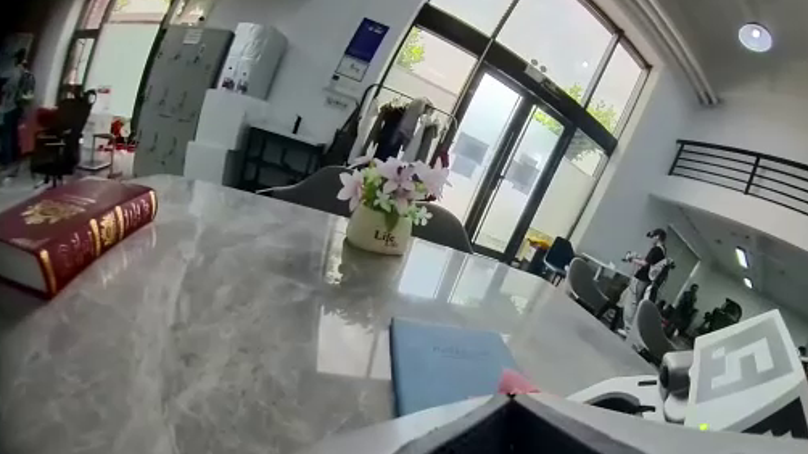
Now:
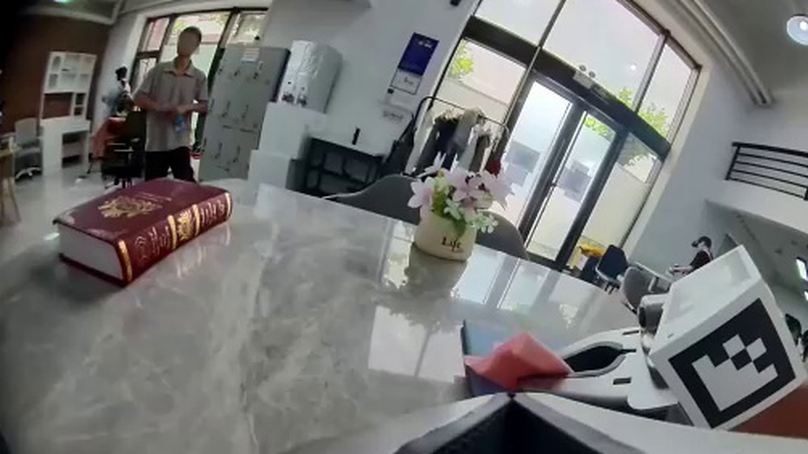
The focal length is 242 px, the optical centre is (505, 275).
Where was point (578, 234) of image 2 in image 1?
[526, 226]
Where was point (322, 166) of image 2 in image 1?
[261, 157]
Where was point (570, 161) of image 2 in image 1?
[518, 154]
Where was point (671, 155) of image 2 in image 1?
[618, 150]
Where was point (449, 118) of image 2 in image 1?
[396, 107]
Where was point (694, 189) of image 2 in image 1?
[639, 183]
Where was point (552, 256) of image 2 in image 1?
[501, 249]
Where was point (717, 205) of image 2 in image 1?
[660, 198]
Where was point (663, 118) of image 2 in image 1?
[612, 114]
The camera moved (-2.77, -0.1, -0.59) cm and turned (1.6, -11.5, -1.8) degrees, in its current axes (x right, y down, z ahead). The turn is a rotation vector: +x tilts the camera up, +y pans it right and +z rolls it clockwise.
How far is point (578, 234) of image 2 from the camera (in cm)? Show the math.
In image 1: (526, 226)
Lens distortion: small
Corrected for the turn = (526, 226) rotated by (-1.6, 11.5, 1.8) degrees = (578, 233)
Disparity in y = 233 - 234 = -1 px, too small to triangulate
Depth by eye ~ 355.4 cm
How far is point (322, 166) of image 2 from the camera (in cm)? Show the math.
In image 1: (261, 157)
Lens distortion: too large to triangulate
Depth by eye ~ 213.8 cm
